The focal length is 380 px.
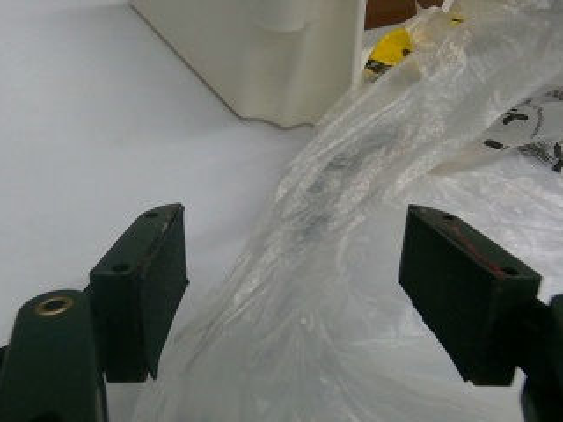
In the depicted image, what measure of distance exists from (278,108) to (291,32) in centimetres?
3.8

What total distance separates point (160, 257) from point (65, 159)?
10.0 centimetres

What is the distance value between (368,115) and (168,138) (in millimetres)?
92

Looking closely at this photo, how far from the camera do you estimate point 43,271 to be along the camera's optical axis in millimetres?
117

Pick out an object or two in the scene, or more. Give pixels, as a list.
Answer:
- crumpled clear plastic bag (412,176)

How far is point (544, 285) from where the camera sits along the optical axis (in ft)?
0.475

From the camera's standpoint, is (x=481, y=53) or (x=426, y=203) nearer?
(x=481, y=53)

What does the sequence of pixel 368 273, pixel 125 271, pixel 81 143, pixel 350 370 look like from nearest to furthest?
pixel 125 271, pixel 350 370, pixel 368 273, pixel 81 143

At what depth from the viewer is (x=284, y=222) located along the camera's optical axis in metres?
0.140

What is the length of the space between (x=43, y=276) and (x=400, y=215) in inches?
5.18

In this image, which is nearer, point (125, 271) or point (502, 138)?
point (125, 271)

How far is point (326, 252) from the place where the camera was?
0.137 metres

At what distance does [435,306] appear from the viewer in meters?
0.087

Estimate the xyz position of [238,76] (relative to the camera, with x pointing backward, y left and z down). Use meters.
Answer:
(-0.169, 0.019, -0.060)

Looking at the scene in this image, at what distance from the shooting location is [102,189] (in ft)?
0.468

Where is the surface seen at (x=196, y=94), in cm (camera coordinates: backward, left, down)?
(-19.3, 4.4, -6.0)

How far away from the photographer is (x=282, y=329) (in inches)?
4.60

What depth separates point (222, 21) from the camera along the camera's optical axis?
6.24 inches
